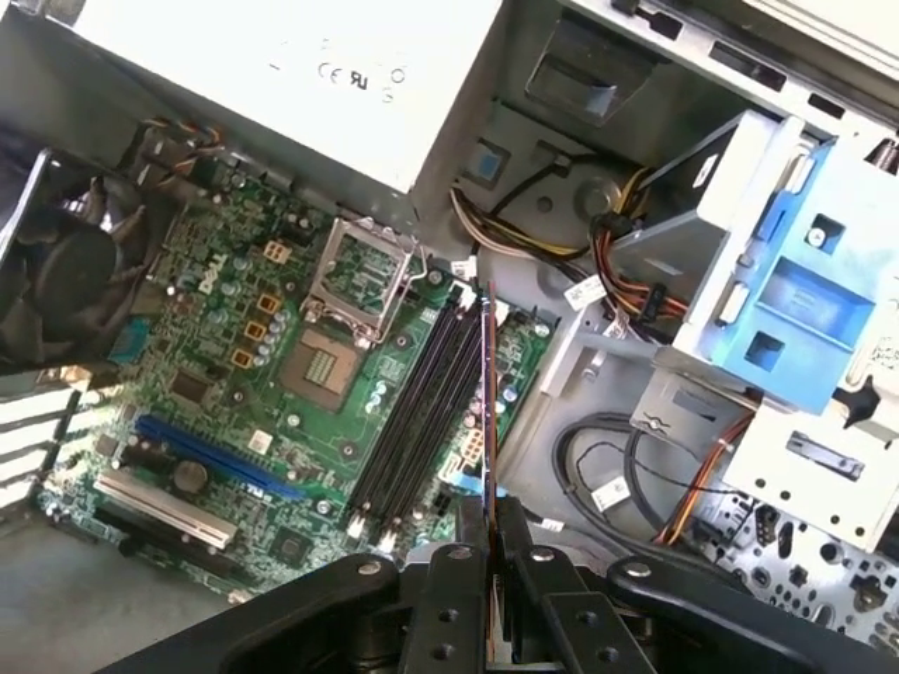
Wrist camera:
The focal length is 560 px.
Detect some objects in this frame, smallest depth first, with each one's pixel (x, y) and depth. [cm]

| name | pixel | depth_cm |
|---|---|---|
| black cooling fan | [79, 240] | 23.0 |
| black cable | [131, 152] | 26.7 |
| black cable | [638, 496] | 32.2 |
| black cable | [607, 157] | 33.7 |
| green motherboard | [232, 440] | 34.2 |

